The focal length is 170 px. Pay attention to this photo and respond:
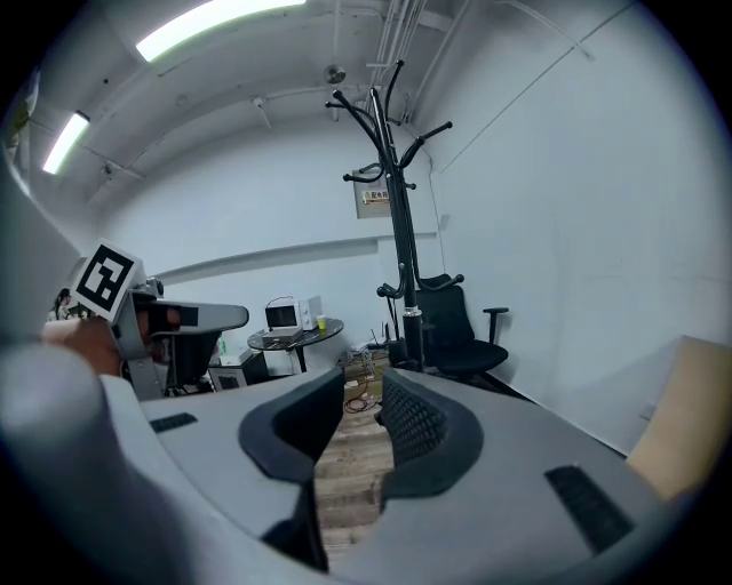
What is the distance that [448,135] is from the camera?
4.083ft

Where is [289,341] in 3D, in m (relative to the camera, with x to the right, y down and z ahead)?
(-0.482, 0.352, 1.030)

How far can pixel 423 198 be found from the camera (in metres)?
1.688

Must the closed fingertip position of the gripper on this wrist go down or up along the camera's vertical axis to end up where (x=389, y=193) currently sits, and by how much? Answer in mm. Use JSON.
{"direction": "up", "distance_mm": 303}

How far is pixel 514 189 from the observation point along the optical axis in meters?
0.830

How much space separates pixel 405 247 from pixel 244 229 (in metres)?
1.760

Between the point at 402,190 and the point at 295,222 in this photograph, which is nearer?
the point at 402,190

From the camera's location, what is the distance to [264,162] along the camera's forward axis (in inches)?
58.29

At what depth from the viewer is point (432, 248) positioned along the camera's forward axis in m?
1.737

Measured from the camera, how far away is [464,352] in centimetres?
114.2

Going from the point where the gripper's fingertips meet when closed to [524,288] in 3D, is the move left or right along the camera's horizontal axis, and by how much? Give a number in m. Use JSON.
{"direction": "right", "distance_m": 1.061}

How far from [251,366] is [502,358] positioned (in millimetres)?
1936

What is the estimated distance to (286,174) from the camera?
1.522 meters

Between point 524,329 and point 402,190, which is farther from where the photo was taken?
point 524,329

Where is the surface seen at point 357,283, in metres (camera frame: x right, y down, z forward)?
(-0.078, -0.025, 1.751)

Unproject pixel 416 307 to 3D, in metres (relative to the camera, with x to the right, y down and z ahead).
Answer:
(0.135, 0.056, 0.437)

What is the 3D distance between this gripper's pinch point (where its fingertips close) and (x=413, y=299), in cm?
35.2

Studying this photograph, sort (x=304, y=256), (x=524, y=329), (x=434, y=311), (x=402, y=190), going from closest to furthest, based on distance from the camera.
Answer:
(x=402, y=190) < (x=524, y=329) < (x=434, y=311) < (x=304, y=256)

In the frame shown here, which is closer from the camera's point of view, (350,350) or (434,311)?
(434,311)

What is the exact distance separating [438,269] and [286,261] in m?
1.571

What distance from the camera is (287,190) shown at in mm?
1532

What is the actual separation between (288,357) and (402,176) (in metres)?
1.855

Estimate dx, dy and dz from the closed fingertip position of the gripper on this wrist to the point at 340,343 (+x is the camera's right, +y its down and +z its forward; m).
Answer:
(-0.251, 0.542, 1.632)

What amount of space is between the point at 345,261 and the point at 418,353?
1403 millimetres

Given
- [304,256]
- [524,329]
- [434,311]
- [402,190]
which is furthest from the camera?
[304,256]

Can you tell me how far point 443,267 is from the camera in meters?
1.749

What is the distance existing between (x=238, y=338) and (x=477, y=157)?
2.805m
